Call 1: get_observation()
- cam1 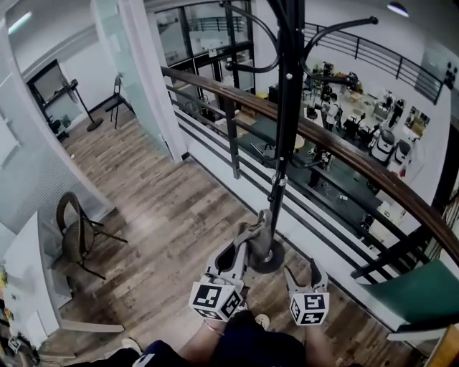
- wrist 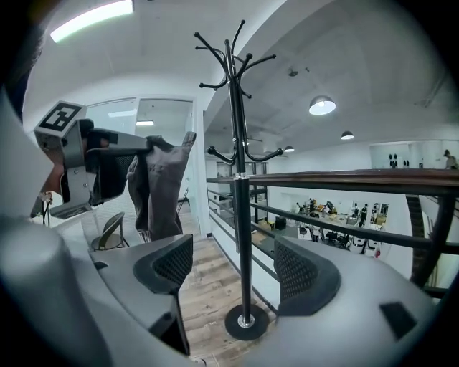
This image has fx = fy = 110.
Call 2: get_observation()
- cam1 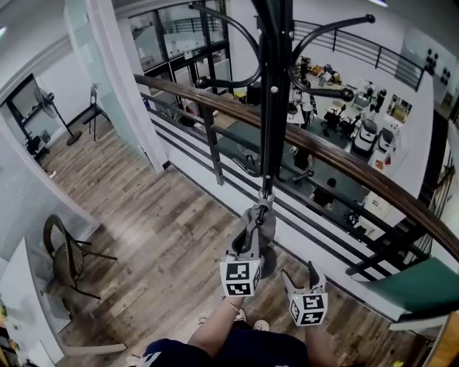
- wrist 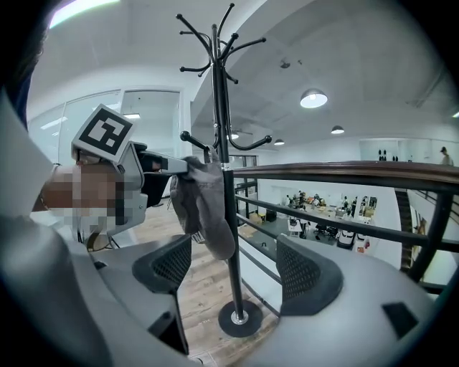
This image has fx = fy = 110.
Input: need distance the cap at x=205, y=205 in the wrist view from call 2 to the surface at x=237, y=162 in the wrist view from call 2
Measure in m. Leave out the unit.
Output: 5.92
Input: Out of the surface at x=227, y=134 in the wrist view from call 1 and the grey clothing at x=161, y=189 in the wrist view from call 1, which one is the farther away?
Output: surface at x=227, y=134 in the wrist view from call 1
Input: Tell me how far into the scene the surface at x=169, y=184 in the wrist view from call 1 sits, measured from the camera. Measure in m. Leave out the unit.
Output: 0.15
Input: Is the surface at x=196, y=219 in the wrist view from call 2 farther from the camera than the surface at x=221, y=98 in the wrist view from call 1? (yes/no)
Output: No.
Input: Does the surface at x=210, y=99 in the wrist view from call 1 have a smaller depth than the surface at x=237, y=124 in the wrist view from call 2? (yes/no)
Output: Yes.
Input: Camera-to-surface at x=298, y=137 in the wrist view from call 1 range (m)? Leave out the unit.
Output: 4.85
